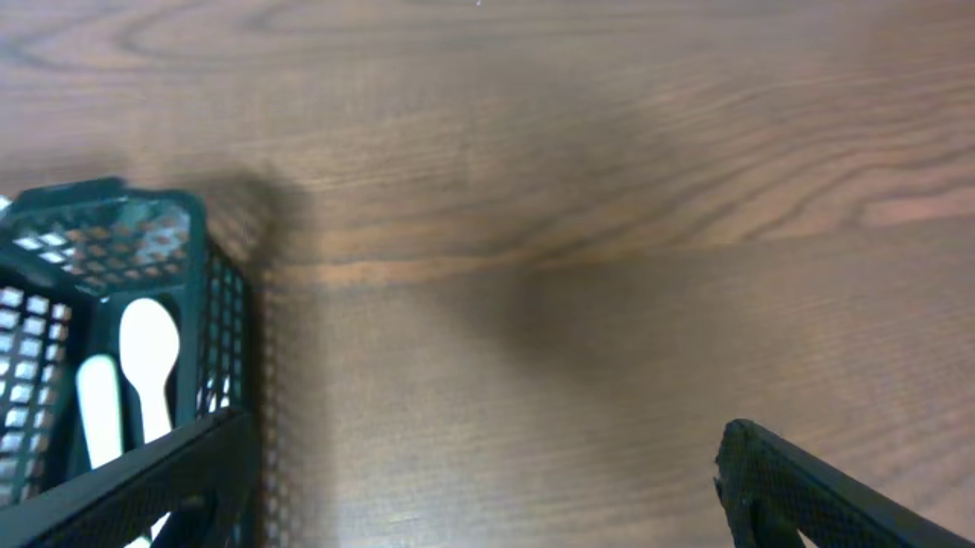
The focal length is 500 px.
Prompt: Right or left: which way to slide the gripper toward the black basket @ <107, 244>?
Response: left

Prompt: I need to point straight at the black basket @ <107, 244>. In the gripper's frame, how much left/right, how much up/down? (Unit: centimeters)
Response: 20.7 cm to the left; 2.6 cm down

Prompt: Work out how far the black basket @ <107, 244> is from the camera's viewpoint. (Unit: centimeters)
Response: 26.8 cm

